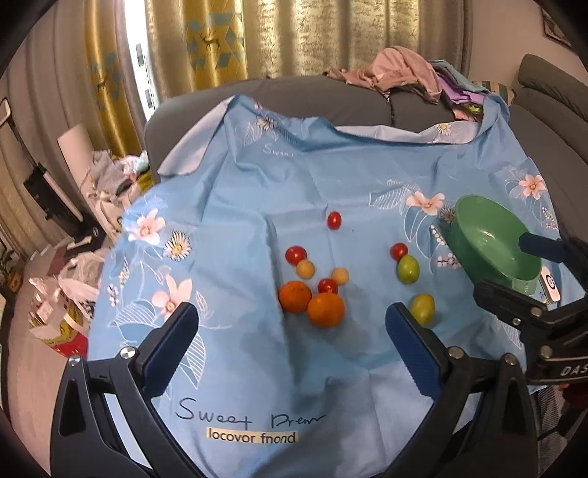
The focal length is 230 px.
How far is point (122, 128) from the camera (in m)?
0.740
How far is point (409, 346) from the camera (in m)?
0.079
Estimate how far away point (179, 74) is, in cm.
68.8
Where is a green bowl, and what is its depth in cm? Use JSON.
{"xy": [484, 233], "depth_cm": 34.0}
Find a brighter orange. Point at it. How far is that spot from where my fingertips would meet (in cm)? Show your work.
Where the fingertips would meet: at (294, 299), depth ≈ 13.1 cm
Brighter orange: at (325, 311), depth ≈ 24.6 cm
Forward = object depth - fingertip depth = 24.6 - 13.1 = 11.5 cm
Right of the fingertips ≈ 3.5 cm
Down from the fingertips ≈ 4.6 cm
Total distance = sqrt(forward^2 + right^2 + down^2) = sqrt(11.5^2 + 3.5^2 + 4.6^2) = 12.9 cm
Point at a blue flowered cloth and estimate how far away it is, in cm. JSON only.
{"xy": [268, 394], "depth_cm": 20.7}
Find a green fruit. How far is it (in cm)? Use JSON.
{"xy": [407, 269], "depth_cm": 29.0}
